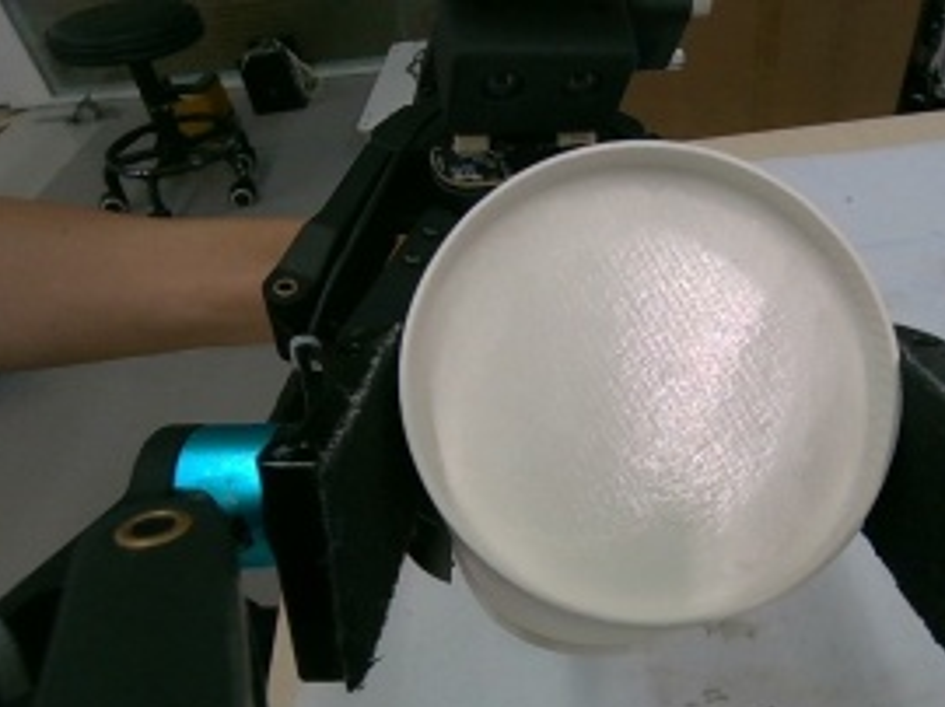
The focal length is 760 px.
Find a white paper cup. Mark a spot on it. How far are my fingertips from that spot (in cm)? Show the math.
Where the fingertips would meet: pixel (629, 463), depth ≈ 11.2 cm
White paper cup: pixel (649, 386), depth ≈ 9.9 cm
Forward = object depth − fingertip depth = 9.9 − 11.2 = -1.3 cm
Right of the fingertips ≈ 0.1 cm
Down from the fingertips ≈ -1.1 cm
Straight-line distance = √(forward² + right² + down²) = √((-1.3)² + 0.1² + (-1.1)²) = 1.7 cm
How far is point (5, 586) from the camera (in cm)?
116.0
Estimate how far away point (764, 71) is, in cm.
189.7
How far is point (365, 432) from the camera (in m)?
0.087
